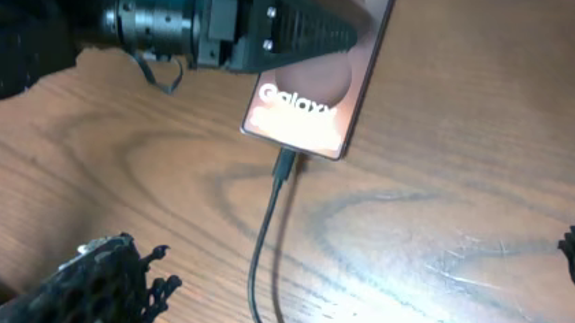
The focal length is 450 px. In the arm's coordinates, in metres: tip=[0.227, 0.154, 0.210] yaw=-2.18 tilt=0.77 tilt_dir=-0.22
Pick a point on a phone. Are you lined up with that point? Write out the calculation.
Phone: at (301, 111)
Spot straight below the gripper: (458, 238)
Gap right in the picture ≈ -0.107 m
Gap up in the picture ≈ 0.091 m
Picture right, in the arm's axes = (cos(yaw), sin(yaw)) = (cos(-2.18), sin(-2.18)) = (-0.572, -0.820)
Picture up, in the arm's axes = (-sin(yaw), cos(yaw)) = (0.820, -0.572)
Move = gap right * picture right + gap up * picture up = -0.107 * (-0.572, -0.820) + 0.091 * (0.820, -0.572) = (0.136, 0.036) m
Goal = tip + move = (0.227, 0.154) + (0.136, 0.036) = (0.363, 0.190) m
Length of the move = sqrt(0.136^2 + 0.036^2) = 0.141 m
Lined up (within 0.02 m)? 0.141 >= 0.02, so no
